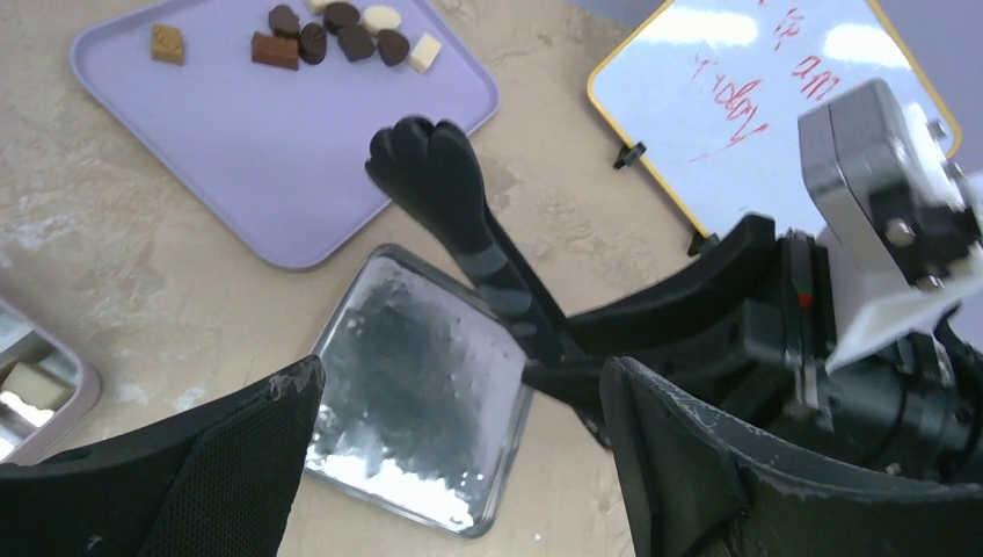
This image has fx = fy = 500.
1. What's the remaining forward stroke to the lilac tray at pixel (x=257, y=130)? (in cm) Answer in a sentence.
The lilac tray at pixel (x=257, y=130) is 27.2cm ahead.
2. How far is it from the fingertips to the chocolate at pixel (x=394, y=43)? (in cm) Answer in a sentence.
I estimate 41.0cm.
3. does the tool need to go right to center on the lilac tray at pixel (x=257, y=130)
Nope.
